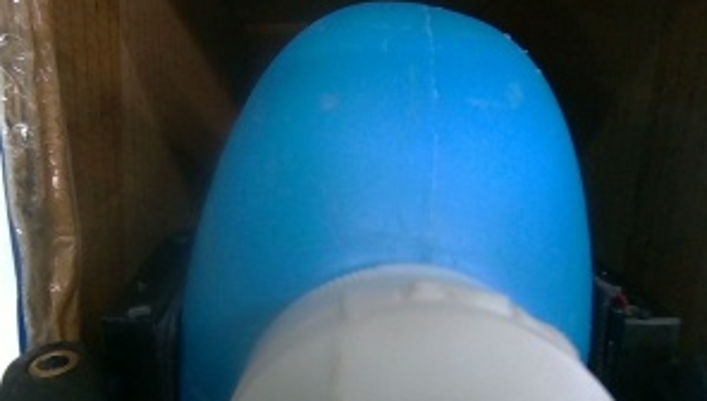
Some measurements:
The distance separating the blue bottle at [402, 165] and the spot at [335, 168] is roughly 0.01 m.
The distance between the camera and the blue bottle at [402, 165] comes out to 0.07 m.
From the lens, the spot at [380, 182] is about 0.07 m away.
